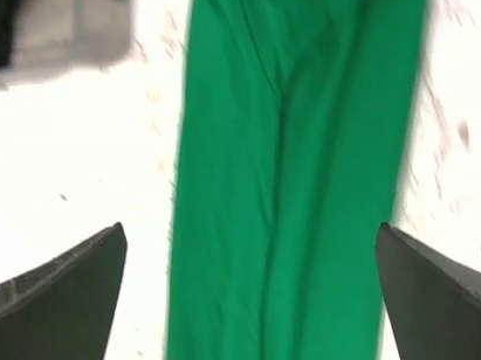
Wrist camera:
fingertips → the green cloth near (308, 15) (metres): 0.24
